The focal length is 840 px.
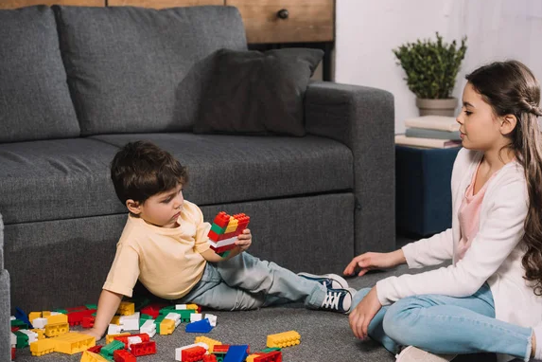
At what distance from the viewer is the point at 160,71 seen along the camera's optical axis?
10.8 ft

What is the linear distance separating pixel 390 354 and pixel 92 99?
1.55m

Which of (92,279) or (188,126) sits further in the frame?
(188,126)

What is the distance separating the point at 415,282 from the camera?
82.0 inches

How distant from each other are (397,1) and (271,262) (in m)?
2.08

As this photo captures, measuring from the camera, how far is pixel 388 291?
2.09 meters

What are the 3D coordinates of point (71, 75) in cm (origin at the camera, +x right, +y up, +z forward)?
(-76, 40, 318)

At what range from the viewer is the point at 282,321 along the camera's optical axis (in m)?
2.48

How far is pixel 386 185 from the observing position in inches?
121

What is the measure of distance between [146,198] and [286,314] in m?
0.57

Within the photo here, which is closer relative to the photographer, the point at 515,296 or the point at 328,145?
the point at 515,296

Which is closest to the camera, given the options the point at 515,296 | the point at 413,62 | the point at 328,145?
the point at 515,296

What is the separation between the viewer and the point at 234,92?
323cm

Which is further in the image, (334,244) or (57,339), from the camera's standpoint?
(334,244)

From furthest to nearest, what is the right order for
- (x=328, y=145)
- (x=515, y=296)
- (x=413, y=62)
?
(x=413, y=62), (x=328, y=145), (x=515, y=296)

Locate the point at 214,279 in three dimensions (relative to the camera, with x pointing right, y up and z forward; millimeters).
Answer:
(-173, -298, 2553)

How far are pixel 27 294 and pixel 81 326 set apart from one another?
0.19m

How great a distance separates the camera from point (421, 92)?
4246 mm

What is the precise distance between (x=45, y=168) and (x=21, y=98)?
56 cm

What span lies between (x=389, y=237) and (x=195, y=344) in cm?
112

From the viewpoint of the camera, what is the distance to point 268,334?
2.36m

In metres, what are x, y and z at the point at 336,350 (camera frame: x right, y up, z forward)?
(0.18, -0.45, 2.26)

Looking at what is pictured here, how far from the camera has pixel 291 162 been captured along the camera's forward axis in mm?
2852
